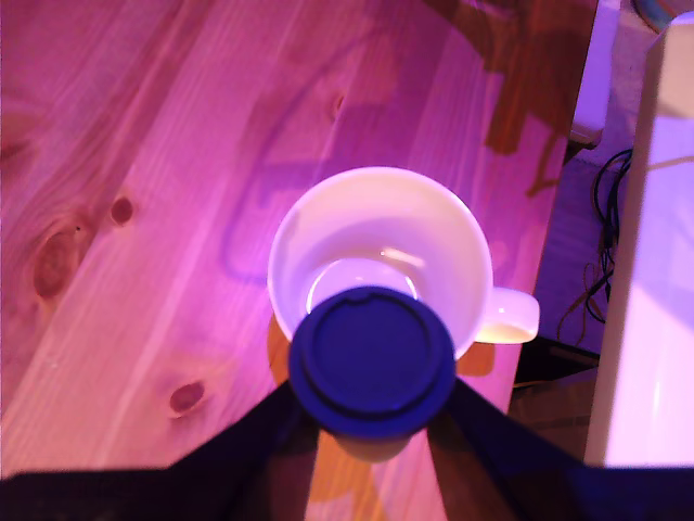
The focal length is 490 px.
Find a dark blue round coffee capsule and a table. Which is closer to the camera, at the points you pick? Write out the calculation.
Dark blue round coffee capsule: at (372, 363), depth ≈ 8.6 cm
Table: at (163, 162), depth ≈ 26.8 cm
Comparison: 8.6 < 26.8
Answer: dark blue round coffee capsule
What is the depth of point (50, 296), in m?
0.244
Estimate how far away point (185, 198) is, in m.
0.264
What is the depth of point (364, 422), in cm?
8.1
